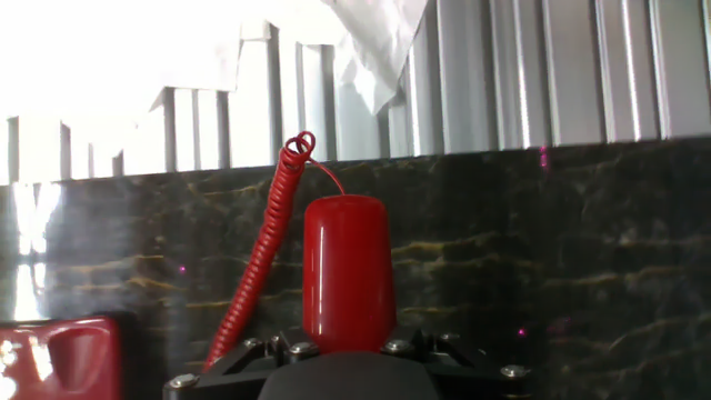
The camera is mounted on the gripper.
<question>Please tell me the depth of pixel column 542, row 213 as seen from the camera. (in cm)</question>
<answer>~35.7 centimetres</answer>
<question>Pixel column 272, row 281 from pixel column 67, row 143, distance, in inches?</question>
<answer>~7.3 inches</answer>
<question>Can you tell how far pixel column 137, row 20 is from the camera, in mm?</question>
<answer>~375 millimetres</answer>
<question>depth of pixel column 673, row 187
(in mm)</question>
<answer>~355 millimetres</answer>
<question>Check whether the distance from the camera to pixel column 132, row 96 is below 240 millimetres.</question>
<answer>No</answer>
